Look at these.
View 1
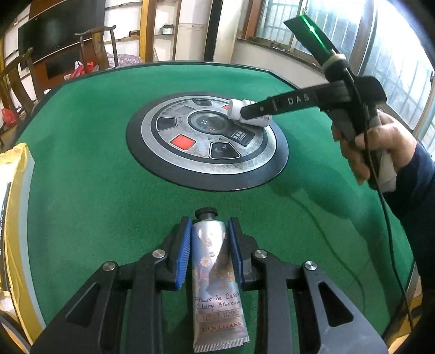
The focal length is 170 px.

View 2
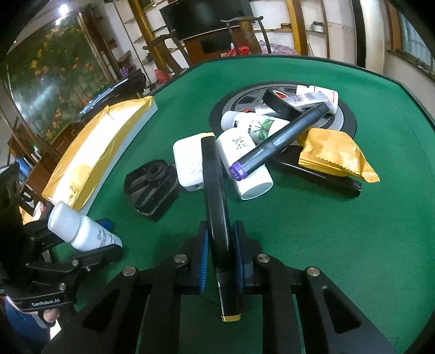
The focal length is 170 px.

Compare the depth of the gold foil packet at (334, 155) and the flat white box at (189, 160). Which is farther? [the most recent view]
flat white box
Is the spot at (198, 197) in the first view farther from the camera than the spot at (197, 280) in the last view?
Yes.
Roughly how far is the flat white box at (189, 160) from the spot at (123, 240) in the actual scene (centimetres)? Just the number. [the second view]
11.5
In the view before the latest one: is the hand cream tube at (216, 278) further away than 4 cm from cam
Yes.
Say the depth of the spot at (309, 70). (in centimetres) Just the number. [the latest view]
32.4
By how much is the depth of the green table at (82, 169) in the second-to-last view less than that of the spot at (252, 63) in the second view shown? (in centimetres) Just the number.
28.4
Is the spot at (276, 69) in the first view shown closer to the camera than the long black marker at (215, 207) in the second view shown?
No.
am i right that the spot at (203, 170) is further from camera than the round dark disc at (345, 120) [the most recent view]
No.
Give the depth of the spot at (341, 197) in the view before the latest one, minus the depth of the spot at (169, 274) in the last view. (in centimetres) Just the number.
11.1
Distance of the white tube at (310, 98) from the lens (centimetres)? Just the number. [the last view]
16.5
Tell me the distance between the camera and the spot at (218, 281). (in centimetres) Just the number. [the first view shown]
8.6
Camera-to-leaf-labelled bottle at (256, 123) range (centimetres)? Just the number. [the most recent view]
16.5
